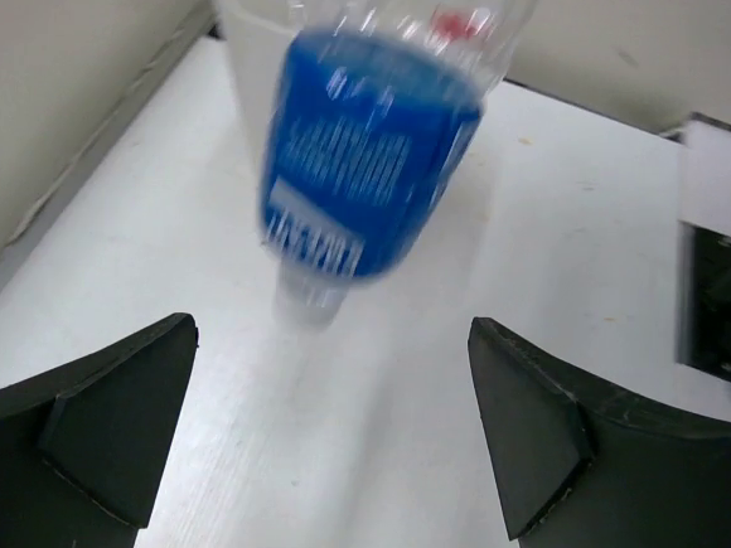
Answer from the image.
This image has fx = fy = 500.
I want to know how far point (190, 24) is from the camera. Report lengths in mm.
The camera is 683 mm from point (190, 24).
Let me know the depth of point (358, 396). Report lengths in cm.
Close to 48.8 cm.
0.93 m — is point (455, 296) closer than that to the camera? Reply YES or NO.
YES
